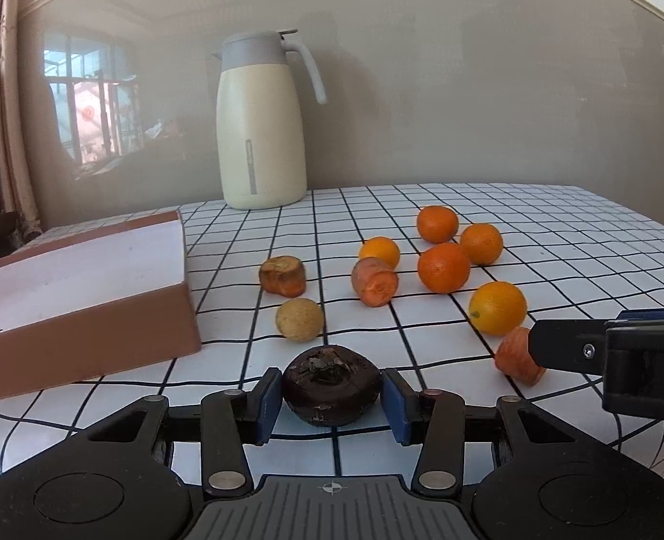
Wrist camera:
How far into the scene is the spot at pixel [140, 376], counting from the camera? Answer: 18.4 centimeters
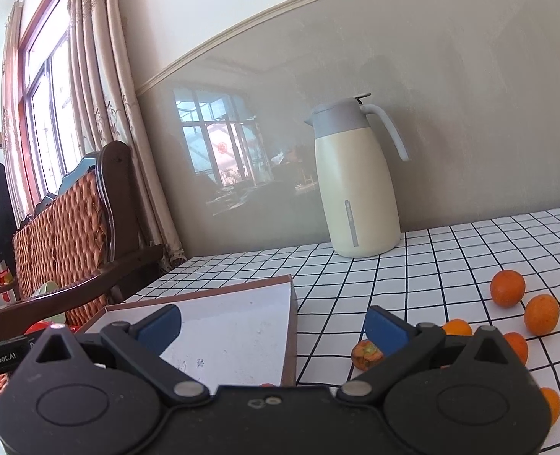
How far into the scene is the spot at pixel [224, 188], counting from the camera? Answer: 72.4 centimeters
